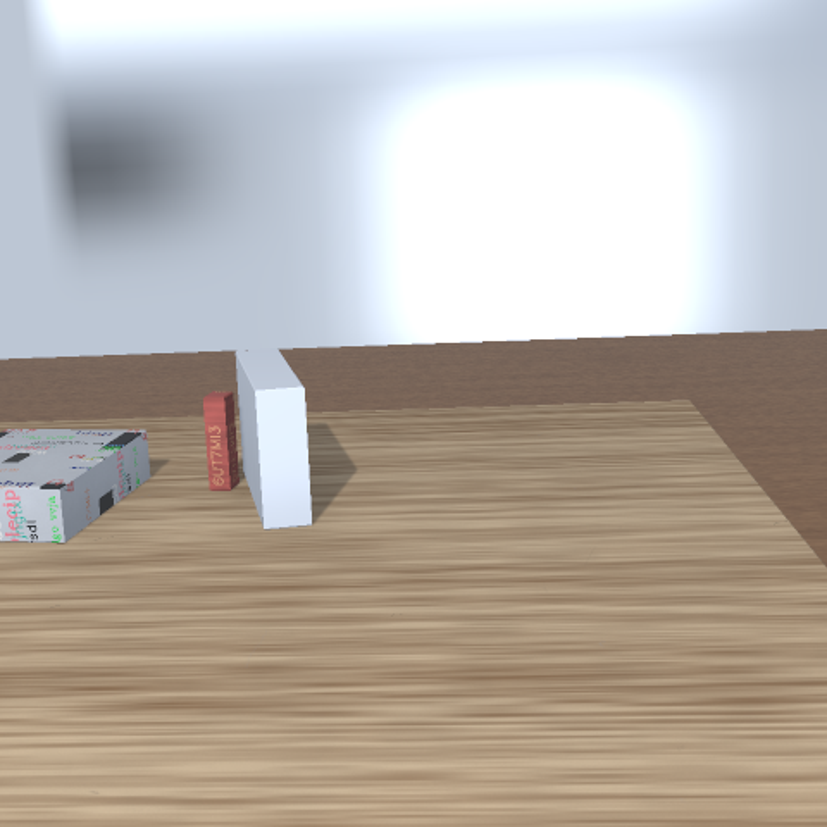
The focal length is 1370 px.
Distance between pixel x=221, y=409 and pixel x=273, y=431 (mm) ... 90
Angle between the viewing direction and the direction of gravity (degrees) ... 77
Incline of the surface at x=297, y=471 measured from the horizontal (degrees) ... 90
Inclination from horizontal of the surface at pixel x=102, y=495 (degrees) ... 90
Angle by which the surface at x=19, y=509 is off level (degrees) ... 90
